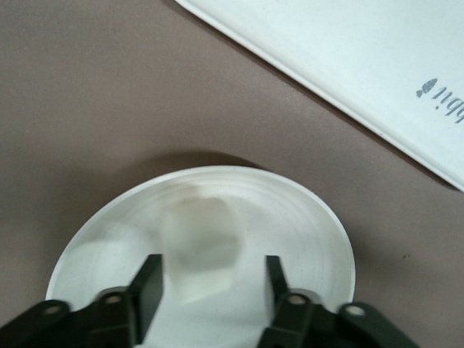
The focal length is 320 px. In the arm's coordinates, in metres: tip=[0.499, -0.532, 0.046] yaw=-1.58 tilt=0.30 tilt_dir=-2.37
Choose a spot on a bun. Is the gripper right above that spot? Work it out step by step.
Bun: pixel (201, 246)
Going straight down, the gripper lands at: (204, 249)
Offset right in the image ≈ -0.002 m
Offset up in the image ≈ 0.001 m
Image right, in the arm's axes = (cos(yaw), sin(yaw)) = (cos(-1.58), sin(-1.58)) = (-0.009, -1.000)
Image up, in the arm's axes = (-sin(yaw), cos(yaw)) = (1.000, -0.009)
Move = offset right · image right + offset up · image up = -0.002 · (-0.009, -1.000) + 0.001 · (1.000, -0.009) = (0.001, 0.002) m
Goal = tip + move = (0.499, -0.532) + (0.001, 0.002) = (0.500, -0.530) m
Length of the move = √(0.001² + 0.002²) = 0.002 m
Lined up (within 0.02 m)? 0.002 < 0.02, so yes
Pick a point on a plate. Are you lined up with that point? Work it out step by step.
Plate: pixel (322, 234)
Going straight down, the gripper lands at: (204, 249)
Offset right in the image ≈ 0.079 m
Offset up in the image ≈ -0.002 m
Image right, in the arm's axes = (cos(yaw), sin(yaw)) = (cos(-1.58), sin(-1.58)) = (-0.009, -1.000)
Image up, in the arm's axes = (-sin(yaw), cos(yaw)) = (1.000, -0.009)
Move = offset right · image right + offset up · image up = 0.079 · (-0.009, -1.000) + (-0.002) · (1.000, -0.009) = (-0.003, -0.079) m
Goal = tip + move = (0.499, -0.532) + (-0.003, -0.079) = (0.496, -0.611) m
Length of the move = √((-0.003)² + (-0.079)²) = 0.079 m
Lined up (within 0.02 m)? 0.079 ≥ 0.02, so no
